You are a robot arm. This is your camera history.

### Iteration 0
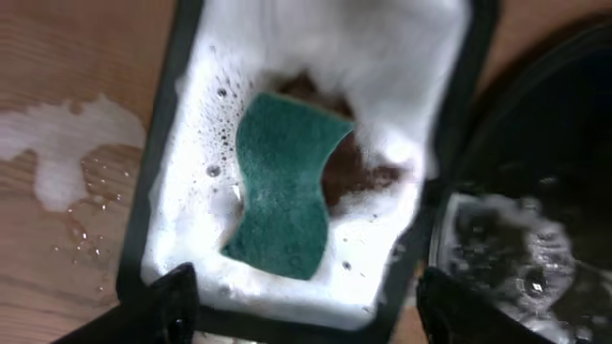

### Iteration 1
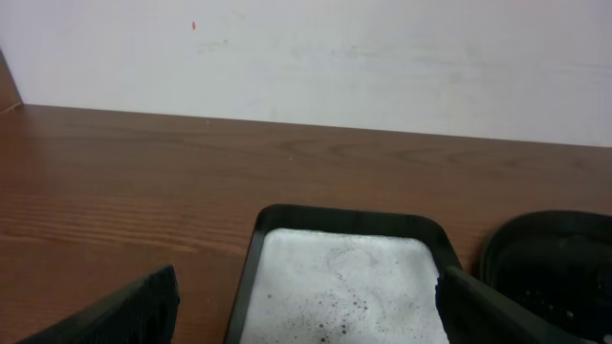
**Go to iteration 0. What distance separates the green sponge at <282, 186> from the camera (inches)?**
8 in

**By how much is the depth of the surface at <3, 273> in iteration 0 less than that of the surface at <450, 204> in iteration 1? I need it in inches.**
8 in

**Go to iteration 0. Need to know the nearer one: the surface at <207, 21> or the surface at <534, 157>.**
The surface at <207, 21>

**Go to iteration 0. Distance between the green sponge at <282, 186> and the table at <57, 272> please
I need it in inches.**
7 in

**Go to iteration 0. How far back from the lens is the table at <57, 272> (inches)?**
9 in

